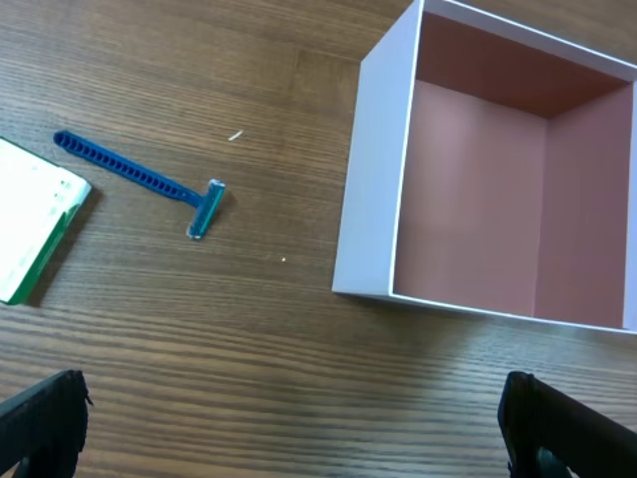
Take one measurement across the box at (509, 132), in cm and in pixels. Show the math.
Physical span ≈ 21.7 cm
Edges: (486, 313), (524, 26)
Span in pixels = sqrt((524 - 486)^2 + (313 - 26)^2) = 290 px
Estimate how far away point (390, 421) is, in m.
0.328
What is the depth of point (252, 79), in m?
0.327
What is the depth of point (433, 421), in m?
0.337
